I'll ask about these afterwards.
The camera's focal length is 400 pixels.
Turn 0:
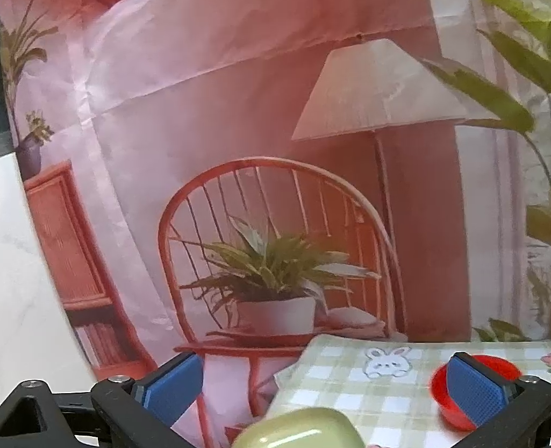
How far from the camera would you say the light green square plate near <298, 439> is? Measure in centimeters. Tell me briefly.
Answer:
I'd estimate 45.4 cm.
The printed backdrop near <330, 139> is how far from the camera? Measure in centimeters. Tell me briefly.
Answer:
It's roughly 56.1 cm from the lens.
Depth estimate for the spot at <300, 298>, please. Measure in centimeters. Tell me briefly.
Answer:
It's about 69.1 cm away.
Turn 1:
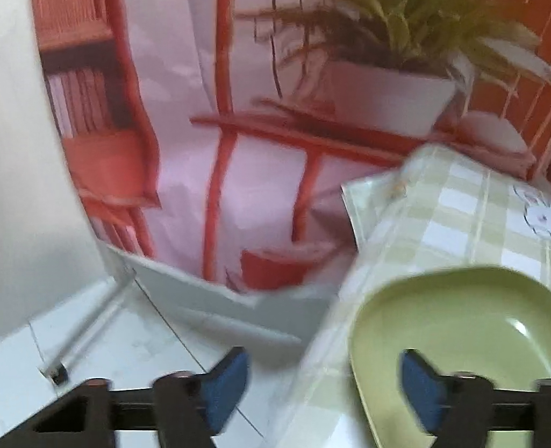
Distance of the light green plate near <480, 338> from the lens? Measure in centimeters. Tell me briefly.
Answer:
Around 21.3 cm.
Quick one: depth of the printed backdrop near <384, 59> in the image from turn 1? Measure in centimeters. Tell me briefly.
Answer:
Roughly 39.5 cm from the viewpoint.
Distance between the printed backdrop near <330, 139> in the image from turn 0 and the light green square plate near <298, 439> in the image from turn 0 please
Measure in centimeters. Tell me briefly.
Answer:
That's roughly 40.7 cm.
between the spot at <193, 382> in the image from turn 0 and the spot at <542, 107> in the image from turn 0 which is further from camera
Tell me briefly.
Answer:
That would be the spot at <542, 107> in the image from turn 0.
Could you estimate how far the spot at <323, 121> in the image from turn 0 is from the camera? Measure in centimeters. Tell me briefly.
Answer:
Around 55.4 cm.
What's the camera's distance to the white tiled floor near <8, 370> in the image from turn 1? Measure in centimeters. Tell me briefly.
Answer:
About 75.3 cm.
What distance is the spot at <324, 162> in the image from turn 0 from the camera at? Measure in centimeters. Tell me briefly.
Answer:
57.6 cm.
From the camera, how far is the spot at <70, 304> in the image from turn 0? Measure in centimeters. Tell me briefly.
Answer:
Depth: 83.4 cm.
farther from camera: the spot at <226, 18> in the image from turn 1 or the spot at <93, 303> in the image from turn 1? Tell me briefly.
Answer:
The spot at <93, 303> in the image from turn 1, by depth.
